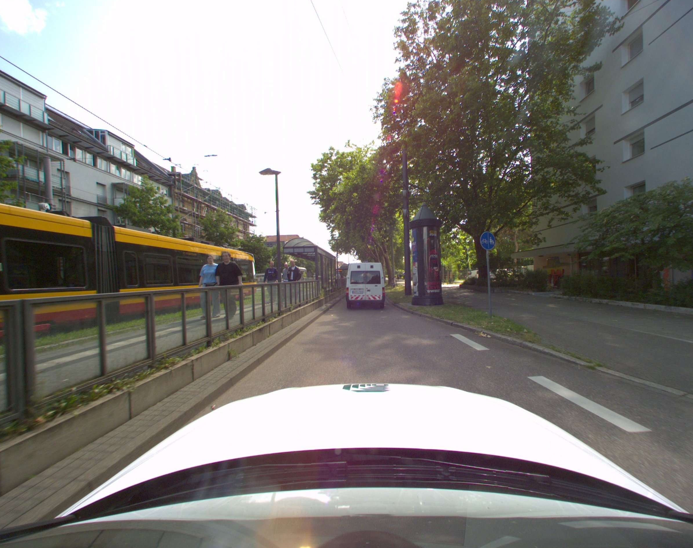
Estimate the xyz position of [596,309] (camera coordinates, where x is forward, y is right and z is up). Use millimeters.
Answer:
(9340, 8826, -1238)

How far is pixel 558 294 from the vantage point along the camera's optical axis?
13.3 meters

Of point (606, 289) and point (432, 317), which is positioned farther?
point (606, 289)

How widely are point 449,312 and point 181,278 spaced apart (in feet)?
37.9

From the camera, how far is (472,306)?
41.0ft

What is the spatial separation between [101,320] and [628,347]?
8.14 metres

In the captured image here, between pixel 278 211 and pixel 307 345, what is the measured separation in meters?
4.53

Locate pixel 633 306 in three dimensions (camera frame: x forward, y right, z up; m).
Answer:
(9.34, 10.17, -1.13)

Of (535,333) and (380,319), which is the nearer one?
(535,333)

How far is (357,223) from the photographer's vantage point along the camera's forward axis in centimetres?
2438

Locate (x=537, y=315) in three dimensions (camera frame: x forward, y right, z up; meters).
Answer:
(9.03, 6.42, -1.37)

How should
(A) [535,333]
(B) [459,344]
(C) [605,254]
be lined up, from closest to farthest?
(B) [459,344] → (A) [535,333] → (C) [605,254]

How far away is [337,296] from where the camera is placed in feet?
70.6

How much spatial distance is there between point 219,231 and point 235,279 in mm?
39066

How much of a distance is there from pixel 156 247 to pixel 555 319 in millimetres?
14564

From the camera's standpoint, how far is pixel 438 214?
16961mm

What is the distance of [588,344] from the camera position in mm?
5482

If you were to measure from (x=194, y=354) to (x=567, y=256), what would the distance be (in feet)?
83.4

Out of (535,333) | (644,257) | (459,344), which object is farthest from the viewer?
(644,257)

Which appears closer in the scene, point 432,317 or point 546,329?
point 546,329

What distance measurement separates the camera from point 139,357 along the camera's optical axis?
329 cm

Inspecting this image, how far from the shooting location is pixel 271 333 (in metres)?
7.10

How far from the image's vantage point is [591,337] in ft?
19.6
